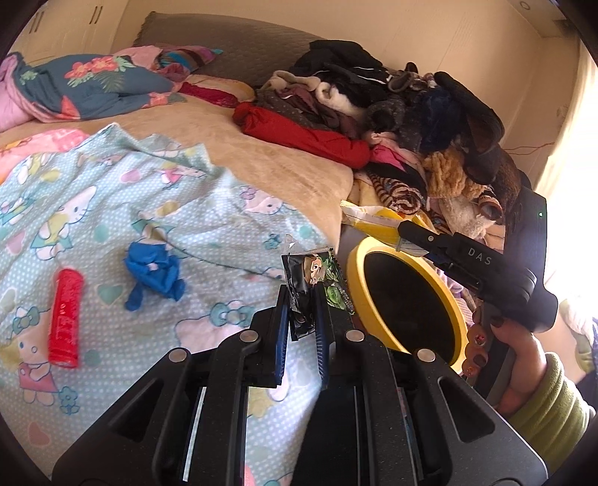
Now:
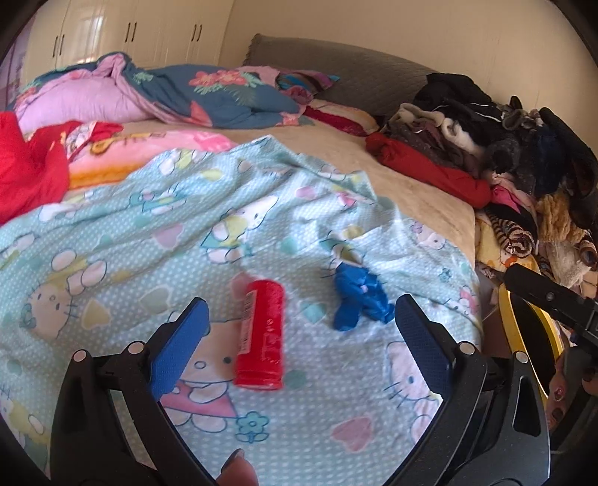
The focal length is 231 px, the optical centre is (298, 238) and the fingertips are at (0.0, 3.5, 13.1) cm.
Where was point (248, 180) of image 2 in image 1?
[79, 174]
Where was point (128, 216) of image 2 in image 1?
out of view
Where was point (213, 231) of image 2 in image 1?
[40, 231]
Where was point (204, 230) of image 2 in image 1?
[36, 231]
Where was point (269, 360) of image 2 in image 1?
[63, 340]
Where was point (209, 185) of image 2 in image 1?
[51, 186]
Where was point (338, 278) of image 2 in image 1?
[126, 259]
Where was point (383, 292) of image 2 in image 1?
[173, 268]
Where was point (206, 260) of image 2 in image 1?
[35, 259]
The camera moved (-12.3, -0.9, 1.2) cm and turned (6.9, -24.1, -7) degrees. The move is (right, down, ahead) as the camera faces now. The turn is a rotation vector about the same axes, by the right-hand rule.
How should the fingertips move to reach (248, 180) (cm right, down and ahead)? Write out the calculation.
Same point in image 1: (79, 174)
Lens distortion: too large to triangulate
Depth by eye: about 32.4 cm
Right of the camera: about -7.3 cm
Down from the camera: about -8.5 cm
From the fingertips = (right, down, depth) - fingertips = (-7.3, -8.5, 32.4) - (0.0, 3.5, 13.1) = (-7.3, -12.0, 19.3) cm
Would the fingertips close on that exact spot? no
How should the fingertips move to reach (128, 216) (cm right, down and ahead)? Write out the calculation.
Same point in image 1: out of view, so can't triangulate
Depth by eye: about 22.0 cm
Right of the camera: about -20.4 cm
Down from the camera: about -2.6 cm
From the fingertips = (right, down, depth) - fingertips = (-20.4, -2.6, 22.0) - (0.0, 3.5, 13.1) = (-20.4, -6.1, 8.9) cm
Would the fingertips close on that exact spot? no
